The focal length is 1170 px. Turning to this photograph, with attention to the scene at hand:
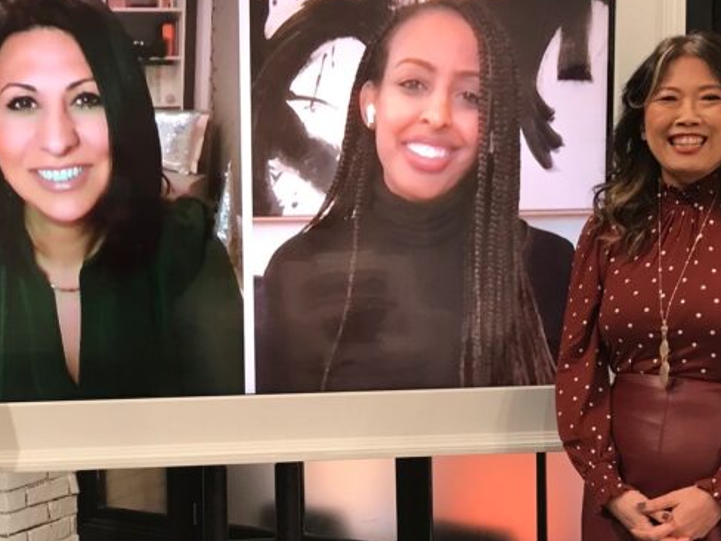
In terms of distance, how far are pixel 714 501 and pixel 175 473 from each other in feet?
7.24

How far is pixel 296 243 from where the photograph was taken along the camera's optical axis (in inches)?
77.4

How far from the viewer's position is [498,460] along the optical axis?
3440 mm

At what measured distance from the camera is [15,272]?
1884 mm

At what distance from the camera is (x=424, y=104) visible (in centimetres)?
199

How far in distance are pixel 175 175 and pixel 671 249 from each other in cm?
81

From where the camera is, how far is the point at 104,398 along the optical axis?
6.25 ft

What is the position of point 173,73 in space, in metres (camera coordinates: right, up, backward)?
(-0.31, 0.32, -1.92)

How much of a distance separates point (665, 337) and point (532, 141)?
0.41 m

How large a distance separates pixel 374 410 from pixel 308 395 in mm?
119

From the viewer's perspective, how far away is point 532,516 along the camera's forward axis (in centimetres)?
337

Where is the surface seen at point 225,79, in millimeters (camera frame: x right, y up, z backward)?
(-224, 314, -1930)

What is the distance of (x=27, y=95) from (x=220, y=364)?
0.54m

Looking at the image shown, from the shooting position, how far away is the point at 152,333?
1.92 meters

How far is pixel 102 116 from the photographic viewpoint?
1.89m

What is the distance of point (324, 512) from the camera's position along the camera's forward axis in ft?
11.9

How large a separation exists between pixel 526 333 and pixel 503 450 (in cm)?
21

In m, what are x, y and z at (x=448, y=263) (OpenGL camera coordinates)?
(0.15, 0.01, -2.03)
